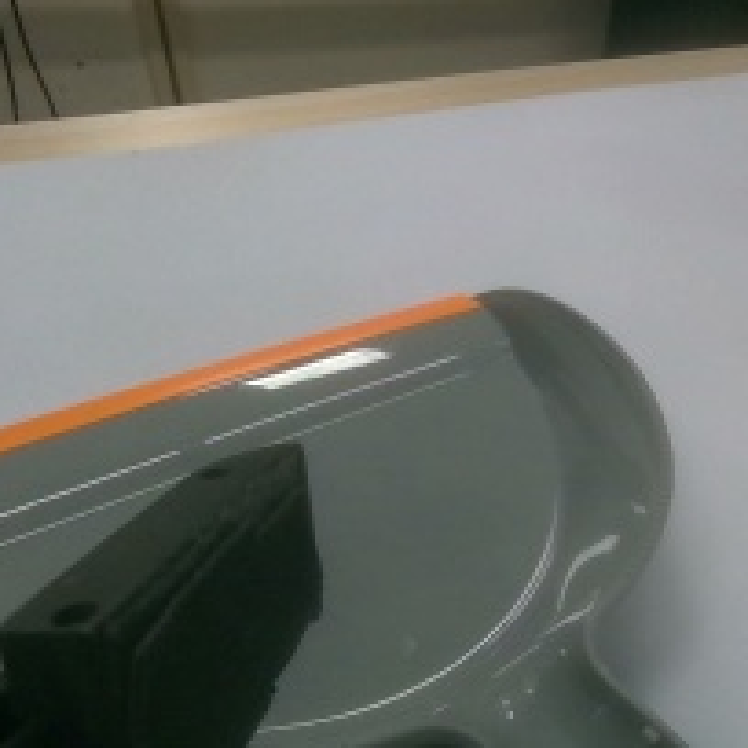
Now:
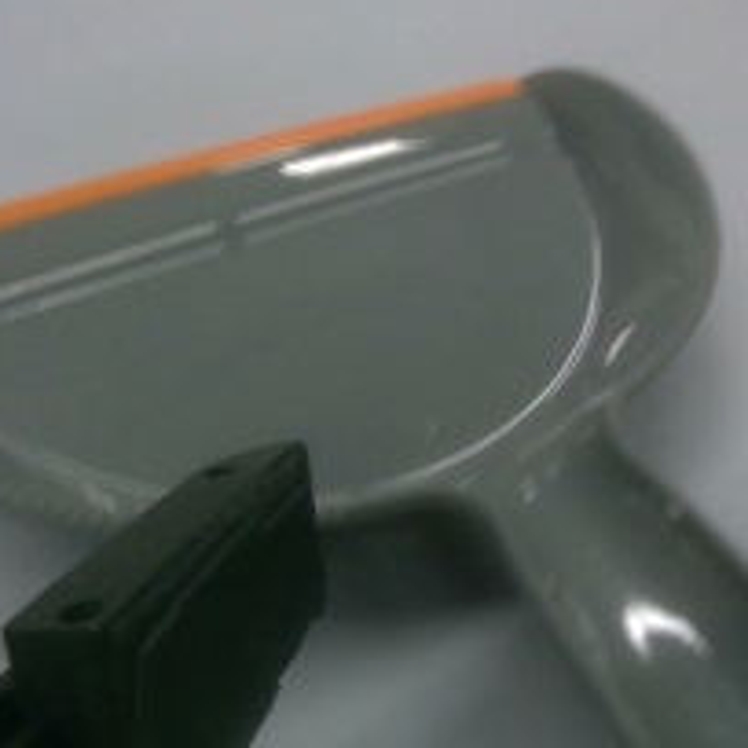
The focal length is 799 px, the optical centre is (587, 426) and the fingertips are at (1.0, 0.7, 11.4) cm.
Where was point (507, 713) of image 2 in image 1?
out of view
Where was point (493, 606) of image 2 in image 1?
out of view
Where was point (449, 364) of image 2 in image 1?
[424, 581]
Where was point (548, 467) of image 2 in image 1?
[525, 684]
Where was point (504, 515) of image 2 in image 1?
[484, 736]
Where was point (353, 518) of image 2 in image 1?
[337, 747]
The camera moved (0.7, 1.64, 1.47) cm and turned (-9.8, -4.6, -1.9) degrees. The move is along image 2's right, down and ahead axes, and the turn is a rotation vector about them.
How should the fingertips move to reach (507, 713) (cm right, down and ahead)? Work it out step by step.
Same point in image 1: out of view, so can't triangulate
Depth ≈ 13.3 cm
Right of the camera = (x − centre x) × depth ÷ focal length = (507 − 587) × 13.3 ÷ 799 = -1.3 cm
Down from the camera = (y − centre y) × depth ÷ focal length = (713 − 426) × 13.3 ÷ 799 = 4.8 cm
From the fingertips = (right, down, depth) − fingertips = (-1.3, 4.8, 13.3) − (1.0, 0.7, 11.4) = (-2.3, 4.1, 1.9) cm
Between the fingers? no
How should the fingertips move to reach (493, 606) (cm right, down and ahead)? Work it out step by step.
Same point in image 1: out of view, so can't triangulate
Depth ≈ 14.5 cm
Right of the camera = (x − centre x) × depth ÷ focal length = (493 − 587) × 14.5 ÷ 799 = -1.7 cm
Down from the camera = (y − centre y) × depth ÷ focal length = (606 − 426) × 14.5 ÷ 799 = 3.3 cm
From the fingertips = (right, down, depth) − fingertips = (-1.7, 3.3, 14.5) − (1.0, 0.7, 11.4) = (-2.7, 2.6, 3.1) cm
Between the fingers? no
